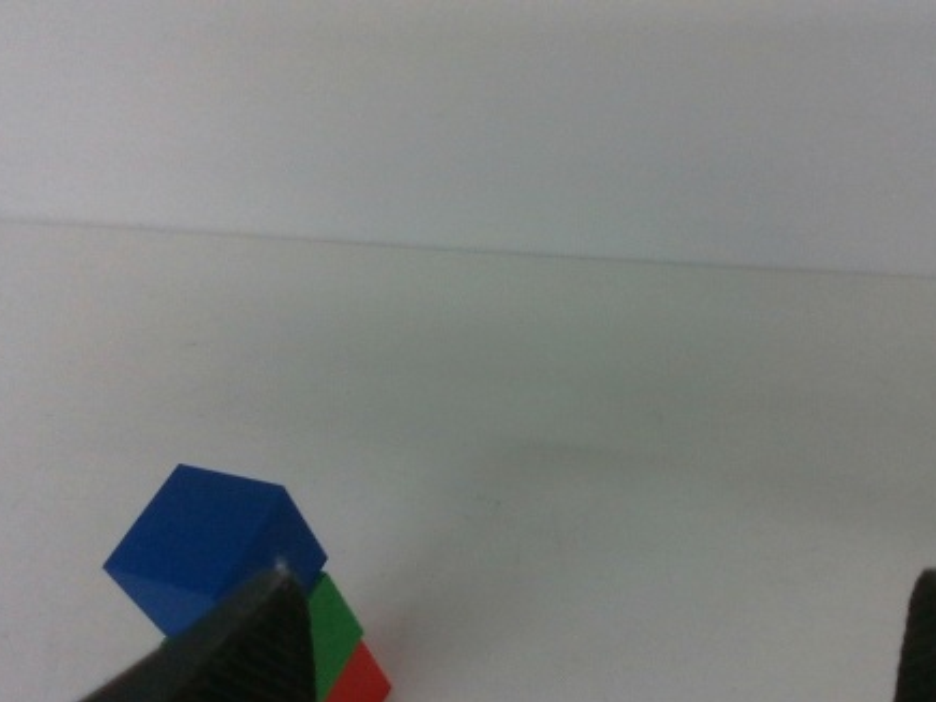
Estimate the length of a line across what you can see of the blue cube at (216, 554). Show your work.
Physical size ≈ 6.7 cm
Edges: (151, 616), (284, 491)
Size in the image = √((284 - 151)² + (616 - 491)²) = 183 px
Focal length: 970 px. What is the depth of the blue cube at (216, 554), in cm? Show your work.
Distance = focal length × physical size / size in the image = 970 × 6.7 / 183 = 35.5 cm
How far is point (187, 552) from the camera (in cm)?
34.4
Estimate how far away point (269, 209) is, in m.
0.746
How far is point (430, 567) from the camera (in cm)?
51.8
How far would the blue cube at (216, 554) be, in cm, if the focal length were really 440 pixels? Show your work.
Distance = focal length × physical size / size in the image = 440 × 6.7 / 183 = 16.1 cm
